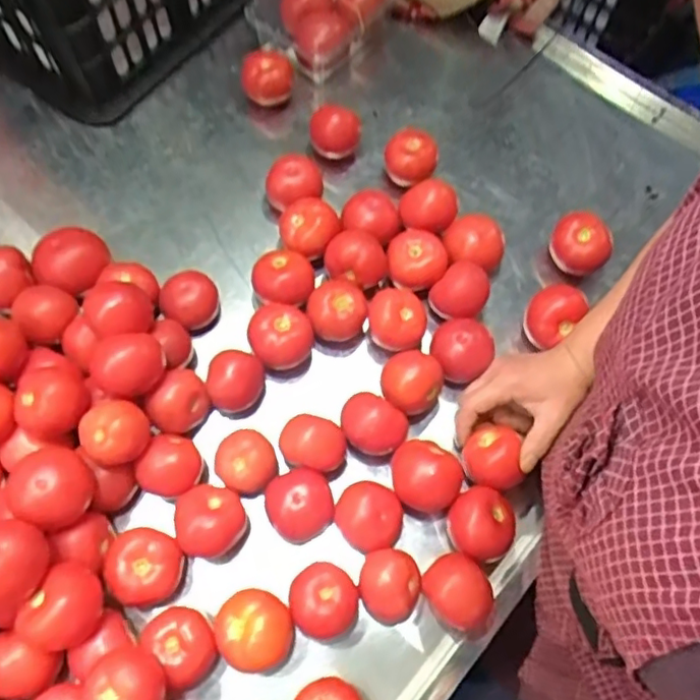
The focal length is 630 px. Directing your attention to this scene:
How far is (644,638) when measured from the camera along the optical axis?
260 mm

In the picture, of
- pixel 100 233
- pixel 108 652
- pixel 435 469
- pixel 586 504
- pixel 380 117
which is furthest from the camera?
pixel 380 117

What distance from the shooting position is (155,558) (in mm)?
548

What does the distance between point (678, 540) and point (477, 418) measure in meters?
0.355

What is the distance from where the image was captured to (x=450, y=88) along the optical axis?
80.6 cm

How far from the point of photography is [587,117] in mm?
803

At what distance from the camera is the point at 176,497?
0.579 metres

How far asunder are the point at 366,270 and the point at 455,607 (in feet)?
1.098

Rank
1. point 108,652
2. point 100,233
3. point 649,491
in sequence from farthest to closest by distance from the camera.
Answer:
point 100,233, point 108,652, point 649,491

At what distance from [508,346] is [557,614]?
0.882 ft

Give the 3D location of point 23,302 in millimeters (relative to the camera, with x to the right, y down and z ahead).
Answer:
(-311, -45, 597)

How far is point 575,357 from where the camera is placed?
584 millimetres

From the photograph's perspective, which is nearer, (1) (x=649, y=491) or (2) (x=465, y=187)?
(1) (x=649, y=491)

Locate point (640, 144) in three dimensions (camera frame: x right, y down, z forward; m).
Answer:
(0.364, -0.257, 0.783)

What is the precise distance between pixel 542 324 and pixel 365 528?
0.891ft

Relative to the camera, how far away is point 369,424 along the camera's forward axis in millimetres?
575

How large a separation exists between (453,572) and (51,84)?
725 millimetres

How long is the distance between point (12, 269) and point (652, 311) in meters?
0.582

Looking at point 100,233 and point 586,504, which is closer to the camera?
point 586,504

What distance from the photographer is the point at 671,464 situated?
0.853 ft

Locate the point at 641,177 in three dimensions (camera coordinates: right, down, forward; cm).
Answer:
(35.4, -20.9, 75.9)

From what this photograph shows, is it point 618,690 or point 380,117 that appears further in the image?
point 380,117

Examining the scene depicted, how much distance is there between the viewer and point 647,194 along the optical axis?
0.748 m
